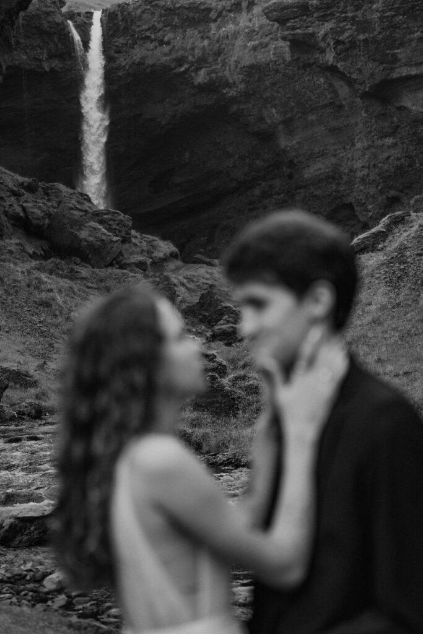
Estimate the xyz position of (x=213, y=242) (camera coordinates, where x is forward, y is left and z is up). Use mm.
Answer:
(51625, -162, 4872)

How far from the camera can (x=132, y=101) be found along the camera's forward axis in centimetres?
5122

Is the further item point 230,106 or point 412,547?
point 230,106

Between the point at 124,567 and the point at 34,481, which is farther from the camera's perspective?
the point at 34,481

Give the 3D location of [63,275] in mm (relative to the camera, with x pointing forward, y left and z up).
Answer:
(39719, 7435, 2100)

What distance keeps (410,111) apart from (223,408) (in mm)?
34036

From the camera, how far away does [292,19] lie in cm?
4688

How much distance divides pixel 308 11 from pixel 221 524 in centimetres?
4877

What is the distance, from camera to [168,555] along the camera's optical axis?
5.57 feet

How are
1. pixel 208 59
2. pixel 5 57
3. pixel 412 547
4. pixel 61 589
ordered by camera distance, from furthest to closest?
1. pixel 208 59
2. pixel 5 57
3. pixel 61 589
4. pixel 412 547

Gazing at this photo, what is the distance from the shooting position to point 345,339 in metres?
27.3

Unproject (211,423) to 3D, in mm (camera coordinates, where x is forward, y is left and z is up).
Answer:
(17141, 0, -2302)

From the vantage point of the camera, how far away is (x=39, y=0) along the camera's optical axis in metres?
50.7

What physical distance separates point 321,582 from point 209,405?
53.7 feet

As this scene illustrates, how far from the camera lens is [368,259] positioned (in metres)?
32.6

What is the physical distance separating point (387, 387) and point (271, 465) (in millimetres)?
364

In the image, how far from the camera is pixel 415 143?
47.2 metres

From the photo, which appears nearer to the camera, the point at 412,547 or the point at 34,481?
the point at 412,547

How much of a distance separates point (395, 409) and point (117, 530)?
66 cm

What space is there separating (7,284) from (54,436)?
71.1ft

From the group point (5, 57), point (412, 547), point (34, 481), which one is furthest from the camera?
point (5, 57)

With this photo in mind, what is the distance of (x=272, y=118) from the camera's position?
50.4 m

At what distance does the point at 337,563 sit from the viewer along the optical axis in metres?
1.75
